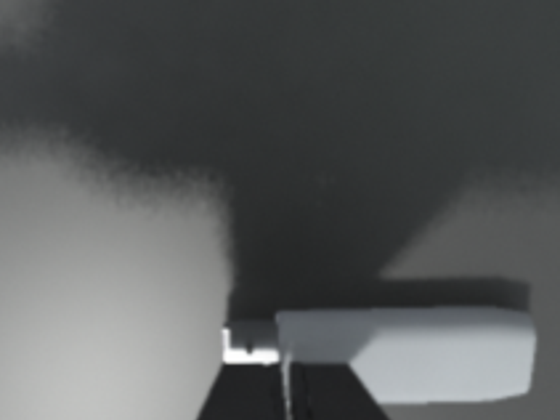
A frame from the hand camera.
Let me check the distance from the plug @ 402,349 to the point at 110,19. Reply in plain English.
The estimated distance from the point at 110,19 to the plug @ 402,349 is 2.7 inches.
Tell me the distance from the viewpoint to the plug @ 402,349. Reply in plain English.
The camera sees the plug @ 402,349 at a depth of 5.0 inches.
Please estimate how far the point at 9,248 lies from the point at 14,344. Reply in plain English.
The 3D distance between the point at 9,248 and the point at 14,344 comes to 0.7 inches.
Distance from camera to the point at 14,344: does it exceed 3 inches? Reply YES or NO.
YES
Is it more than 2 inches from the camera to the point at 110,19? Reply YES or NO.
YES
